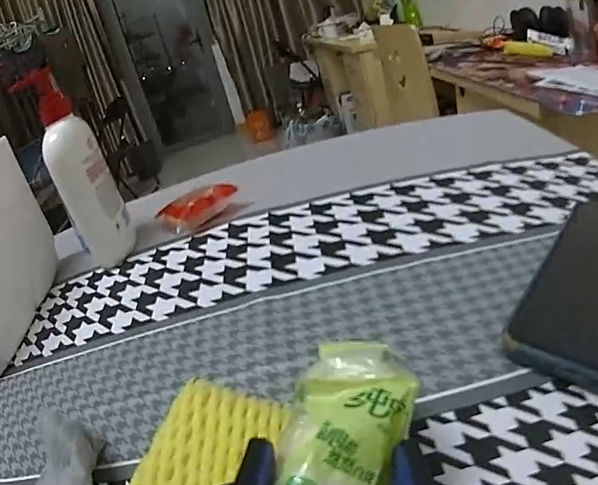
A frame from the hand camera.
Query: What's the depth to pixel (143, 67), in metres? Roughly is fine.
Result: 3.6
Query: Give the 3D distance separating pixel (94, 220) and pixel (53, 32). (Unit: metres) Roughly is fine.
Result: 3.6
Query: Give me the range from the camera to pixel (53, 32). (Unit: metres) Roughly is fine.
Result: 2.9
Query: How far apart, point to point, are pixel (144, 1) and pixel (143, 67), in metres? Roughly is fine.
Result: 0.6
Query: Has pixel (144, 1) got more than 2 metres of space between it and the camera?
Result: yes
